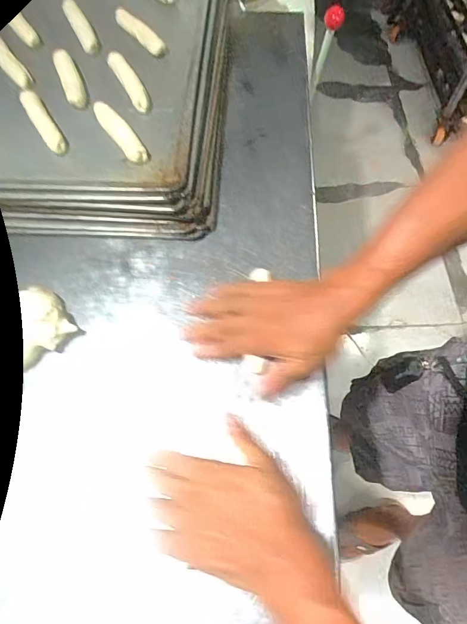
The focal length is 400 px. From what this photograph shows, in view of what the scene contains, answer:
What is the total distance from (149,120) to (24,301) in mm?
252

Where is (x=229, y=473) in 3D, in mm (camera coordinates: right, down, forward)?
(-3, 137, 342)

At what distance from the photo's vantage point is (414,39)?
1.773 meters

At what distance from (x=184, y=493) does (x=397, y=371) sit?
0.382 m

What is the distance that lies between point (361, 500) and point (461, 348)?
0.685m

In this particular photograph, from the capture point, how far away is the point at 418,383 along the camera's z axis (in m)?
0.551

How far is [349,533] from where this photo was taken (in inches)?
40.25

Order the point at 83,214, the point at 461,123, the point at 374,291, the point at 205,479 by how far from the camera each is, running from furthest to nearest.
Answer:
the point at 461,123
the point at 83,214
the point at 374,291
the point at 205,479

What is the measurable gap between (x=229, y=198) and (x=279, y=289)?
0.156m

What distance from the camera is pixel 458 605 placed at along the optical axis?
1.598 feet

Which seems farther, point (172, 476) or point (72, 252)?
point (72, 252)

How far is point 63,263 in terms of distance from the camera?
470 mm

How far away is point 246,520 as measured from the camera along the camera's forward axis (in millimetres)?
312

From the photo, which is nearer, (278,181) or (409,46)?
(278,181)

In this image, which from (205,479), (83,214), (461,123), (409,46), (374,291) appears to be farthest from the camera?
(409,46)

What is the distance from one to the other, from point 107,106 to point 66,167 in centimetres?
8.5

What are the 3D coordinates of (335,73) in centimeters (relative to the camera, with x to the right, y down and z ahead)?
(43.2, -101.3, 170.4)

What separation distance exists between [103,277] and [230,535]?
300 mm

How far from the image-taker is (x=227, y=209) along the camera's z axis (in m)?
0.494

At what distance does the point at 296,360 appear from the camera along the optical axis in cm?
39.3

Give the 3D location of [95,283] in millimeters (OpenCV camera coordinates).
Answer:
(-158, -33, 458)

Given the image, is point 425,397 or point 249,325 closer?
point 249,325

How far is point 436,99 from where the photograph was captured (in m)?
1.628
